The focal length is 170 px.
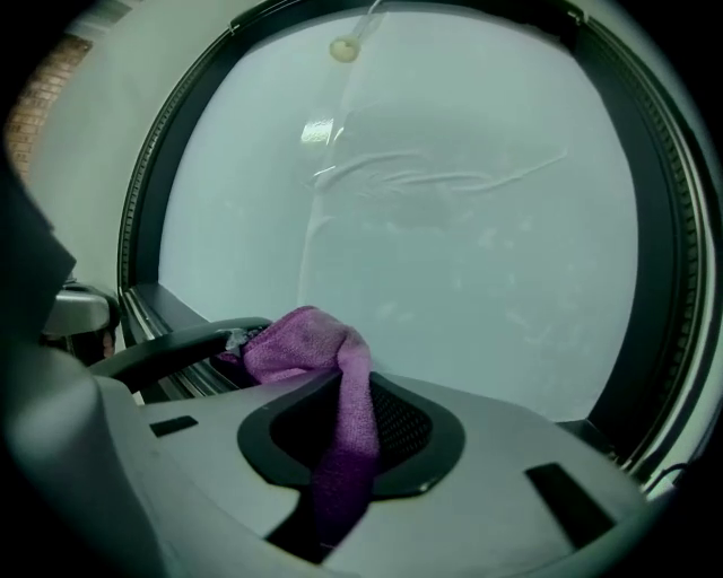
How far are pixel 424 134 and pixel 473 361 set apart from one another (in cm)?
19.4

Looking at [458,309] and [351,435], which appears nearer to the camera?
[351,435]

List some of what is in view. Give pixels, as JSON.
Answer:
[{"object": "cloth", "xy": [305, 343]}]

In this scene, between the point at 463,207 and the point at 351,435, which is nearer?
the point at 351,435

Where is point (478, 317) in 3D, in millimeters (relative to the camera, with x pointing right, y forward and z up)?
(89, 116, -23)

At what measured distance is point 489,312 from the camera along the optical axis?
0.371ft

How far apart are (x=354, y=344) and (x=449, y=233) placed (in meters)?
0.10

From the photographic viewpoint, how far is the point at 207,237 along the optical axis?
0.18m

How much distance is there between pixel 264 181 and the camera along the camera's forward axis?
0.15 metres

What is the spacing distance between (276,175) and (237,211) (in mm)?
63

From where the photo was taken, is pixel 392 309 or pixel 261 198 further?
pixel 261 198

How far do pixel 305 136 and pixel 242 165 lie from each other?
0.09m

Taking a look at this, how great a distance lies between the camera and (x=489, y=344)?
0.376ft

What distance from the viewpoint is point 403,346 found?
0.13m

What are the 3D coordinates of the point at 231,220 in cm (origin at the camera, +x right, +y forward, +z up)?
(-15.4, 16.3, 7.9)

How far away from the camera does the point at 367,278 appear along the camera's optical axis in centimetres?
13.3

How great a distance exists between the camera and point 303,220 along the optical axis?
14.1cm

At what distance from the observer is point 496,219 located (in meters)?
0.11
